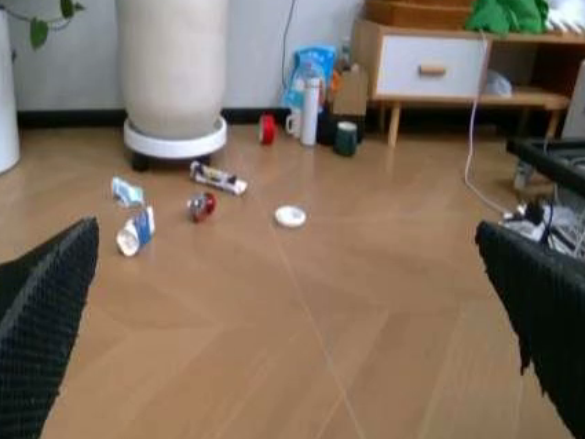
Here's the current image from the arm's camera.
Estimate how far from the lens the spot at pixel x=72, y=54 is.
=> roughly 180.2 cm
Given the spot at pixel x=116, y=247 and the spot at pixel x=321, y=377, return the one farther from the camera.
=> the spot at pixel x=116, y=247
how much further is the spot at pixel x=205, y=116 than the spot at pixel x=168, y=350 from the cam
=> roughly 66.1 cm
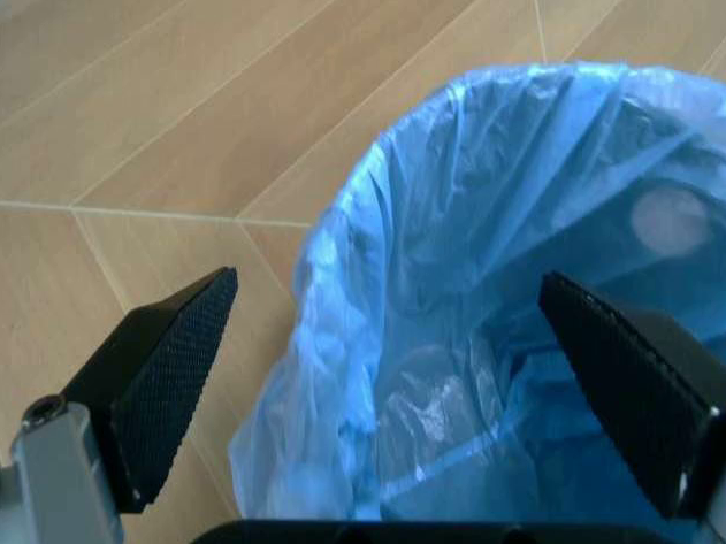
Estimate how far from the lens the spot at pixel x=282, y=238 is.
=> roughly 42.6 cm
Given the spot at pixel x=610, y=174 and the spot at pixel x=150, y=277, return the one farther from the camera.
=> the spot at pixel x=150, y=277
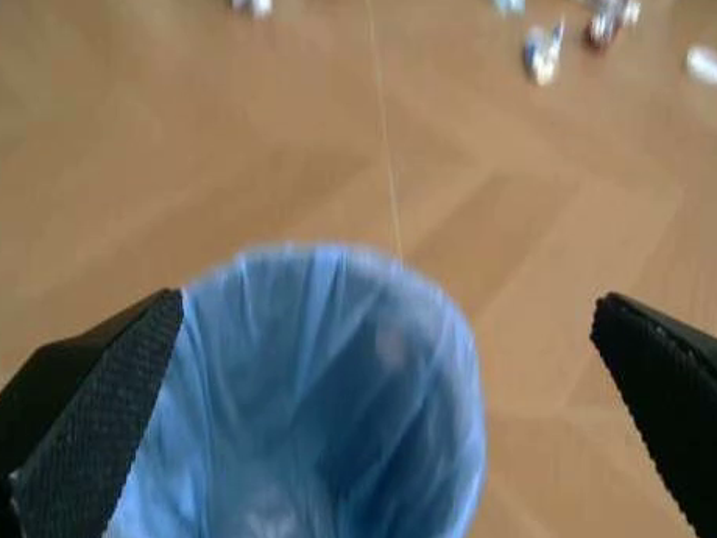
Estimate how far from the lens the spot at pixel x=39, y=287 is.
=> roughly 64.3 cm
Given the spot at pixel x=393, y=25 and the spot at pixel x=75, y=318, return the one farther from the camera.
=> the spot at pixel x=393, y=25
